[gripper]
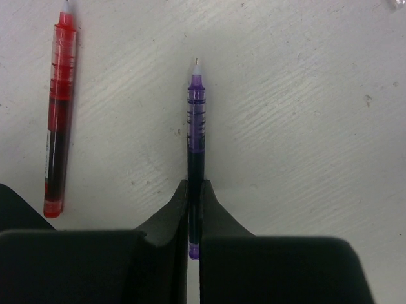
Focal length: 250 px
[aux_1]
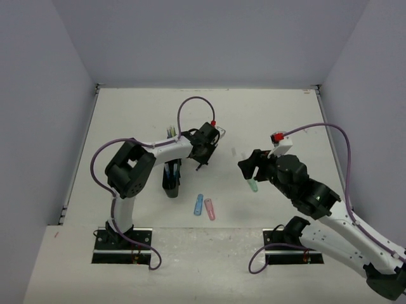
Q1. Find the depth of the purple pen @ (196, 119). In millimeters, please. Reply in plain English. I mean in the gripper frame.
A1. Somewhere near 128 millimeters.

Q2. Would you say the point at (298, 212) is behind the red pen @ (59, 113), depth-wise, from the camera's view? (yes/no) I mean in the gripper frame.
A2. yes

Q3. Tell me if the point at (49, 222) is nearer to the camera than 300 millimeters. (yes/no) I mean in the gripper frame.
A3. yes

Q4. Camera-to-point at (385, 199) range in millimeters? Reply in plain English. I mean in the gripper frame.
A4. Estimated at 151 millimeters.

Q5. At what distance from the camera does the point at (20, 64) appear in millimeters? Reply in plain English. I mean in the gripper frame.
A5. Close to 129 millimeters.

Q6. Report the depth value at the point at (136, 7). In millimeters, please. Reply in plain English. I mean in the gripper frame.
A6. It's 117 millimeters away.

